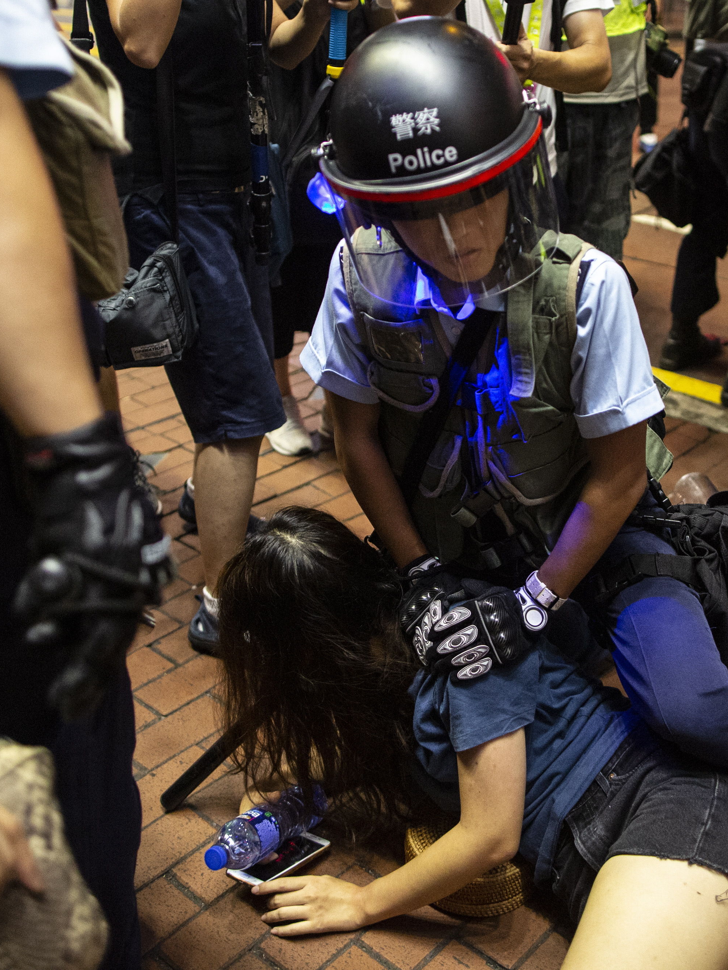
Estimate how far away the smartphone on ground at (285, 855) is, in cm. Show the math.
Edges: (238, 881), (326, 839)
Actual span ~ 21.5 cm
Span in pixels = sqrt((326 - 238)**2 + (881 - 839)**2) = 98 px
Focal length ~ 1030 px
Distance from the camera = focal length * actual span / span in pixels = 1030 * 21.5 / 98 = 226.0 cm
